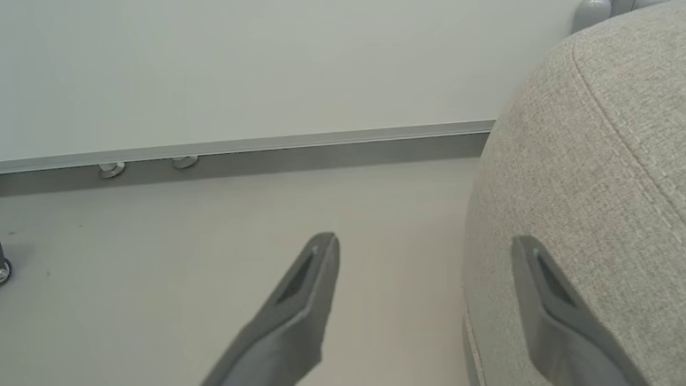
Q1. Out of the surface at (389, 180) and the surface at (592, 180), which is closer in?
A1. surface at (592, 180)

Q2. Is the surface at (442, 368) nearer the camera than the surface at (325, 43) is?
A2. yes

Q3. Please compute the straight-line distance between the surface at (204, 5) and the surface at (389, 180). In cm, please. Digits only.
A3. 31.0

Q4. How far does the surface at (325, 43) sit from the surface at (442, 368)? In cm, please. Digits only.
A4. 38.1

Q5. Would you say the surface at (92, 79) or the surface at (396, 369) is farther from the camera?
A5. surface at (92, 79)

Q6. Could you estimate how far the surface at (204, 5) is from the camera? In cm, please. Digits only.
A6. 48.9

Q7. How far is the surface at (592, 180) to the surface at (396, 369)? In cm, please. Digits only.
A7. 33.0

